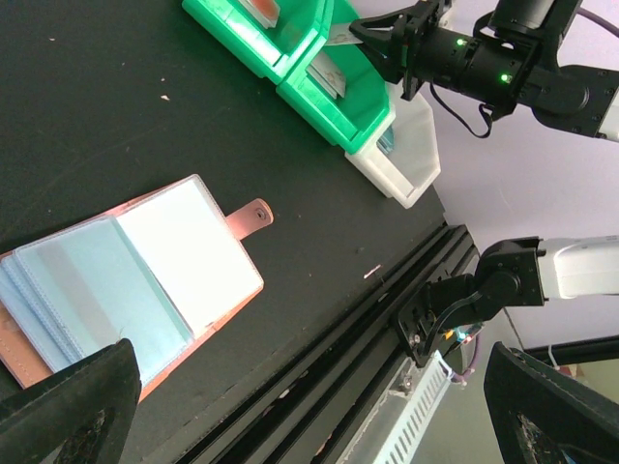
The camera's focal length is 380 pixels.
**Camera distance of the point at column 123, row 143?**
The depth is 10.3in.

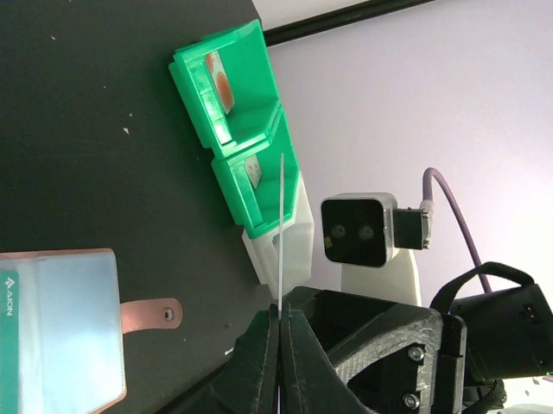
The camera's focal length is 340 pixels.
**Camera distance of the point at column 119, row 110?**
The depth is 11.0in.

